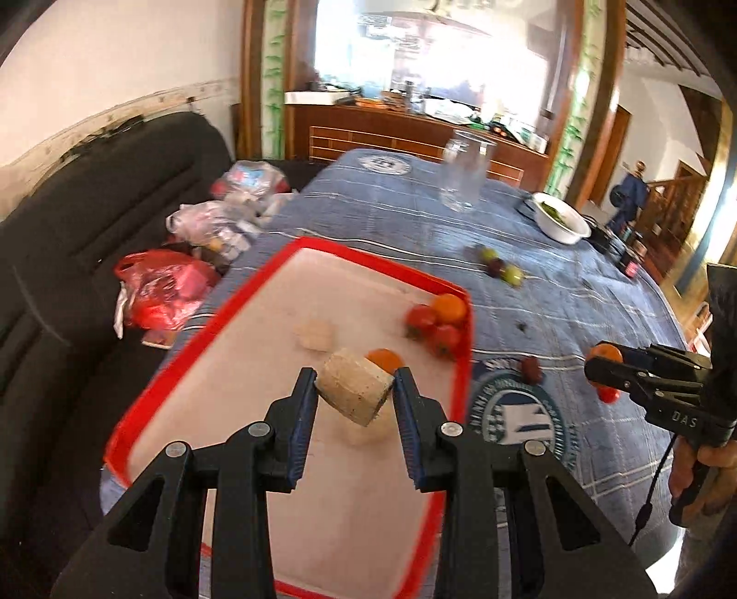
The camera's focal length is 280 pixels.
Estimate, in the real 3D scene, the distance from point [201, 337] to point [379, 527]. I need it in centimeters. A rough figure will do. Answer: approx. 19 centimeters
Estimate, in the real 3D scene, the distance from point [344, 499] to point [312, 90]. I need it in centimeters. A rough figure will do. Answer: approx. 141 centimeters
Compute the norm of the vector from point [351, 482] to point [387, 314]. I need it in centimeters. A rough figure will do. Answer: approx. 16 centimeters
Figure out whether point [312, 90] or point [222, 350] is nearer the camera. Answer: point [222, 350]
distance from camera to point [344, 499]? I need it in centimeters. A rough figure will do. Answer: approx. 15 centimeters
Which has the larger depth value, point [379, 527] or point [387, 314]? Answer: point [387, 314]
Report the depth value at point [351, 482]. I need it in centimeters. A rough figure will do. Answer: approx. 16 centimeters
